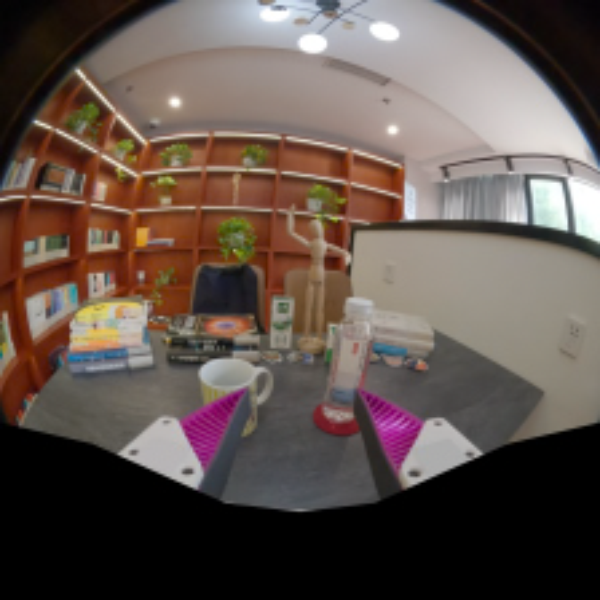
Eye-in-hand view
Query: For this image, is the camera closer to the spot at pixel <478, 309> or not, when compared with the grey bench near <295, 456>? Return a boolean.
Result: false
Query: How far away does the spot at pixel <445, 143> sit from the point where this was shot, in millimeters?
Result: approximately 1806 mm
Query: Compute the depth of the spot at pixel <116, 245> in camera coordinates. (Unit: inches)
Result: approximately 76.7 in
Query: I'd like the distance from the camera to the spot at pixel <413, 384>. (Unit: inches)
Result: approximately 17.4 in
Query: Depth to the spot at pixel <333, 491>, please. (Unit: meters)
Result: approximately 0.199 m
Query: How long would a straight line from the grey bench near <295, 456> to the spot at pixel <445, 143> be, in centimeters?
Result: approximately 302.0 cm
